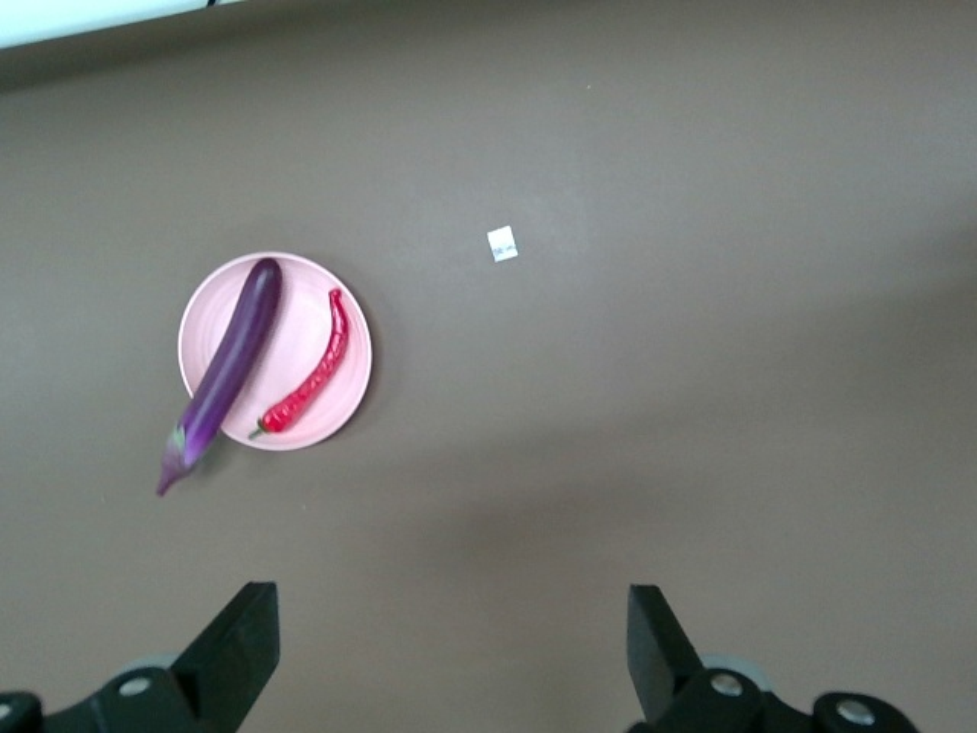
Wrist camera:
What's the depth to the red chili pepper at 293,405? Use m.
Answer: Roughly 0.602 meters.
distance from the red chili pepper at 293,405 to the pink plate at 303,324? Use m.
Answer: Somewhere around 0.084 meters.
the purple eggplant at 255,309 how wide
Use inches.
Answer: I'd put it at 1.4 inches.
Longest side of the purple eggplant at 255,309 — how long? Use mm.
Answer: 240 millimeters or so.
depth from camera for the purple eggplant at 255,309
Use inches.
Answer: Somewhere near 22.7 inches.
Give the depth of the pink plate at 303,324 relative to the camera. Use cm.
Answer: It's about 61.0 centimeters away.
